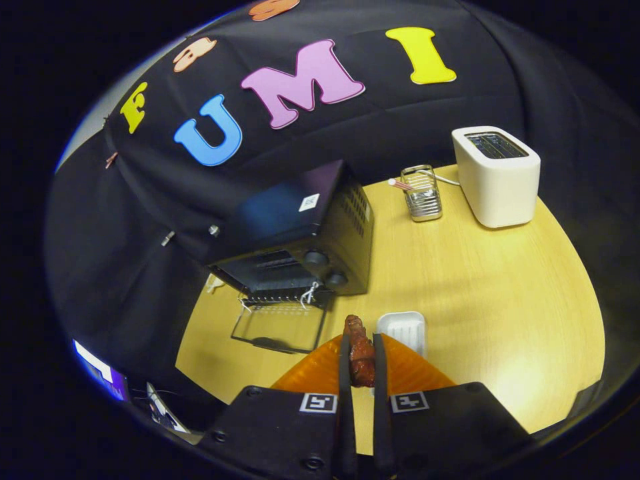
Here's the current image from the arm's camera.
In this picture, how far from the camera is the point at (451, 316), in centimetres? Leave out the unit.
27.3
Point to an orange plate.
orange plate not found
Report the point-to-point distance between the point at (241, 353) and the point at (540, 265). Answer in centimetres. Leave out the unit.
68.0
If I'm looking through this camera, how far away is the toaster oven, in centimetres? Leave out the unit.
29.2
